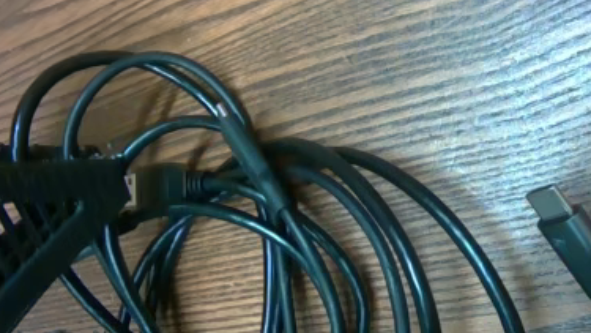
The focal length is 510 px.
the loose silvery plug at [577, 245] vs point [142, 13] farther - point [142, 13]
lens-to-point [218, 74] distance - 192 mm
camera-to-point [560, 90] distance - 133 mm
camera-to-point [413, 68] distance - 154 mm
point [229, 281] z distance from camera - 188 mm
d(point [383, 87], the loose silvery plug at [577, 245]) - 74 mm
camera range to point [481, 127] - 143 mm
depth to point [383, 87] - 159 mm
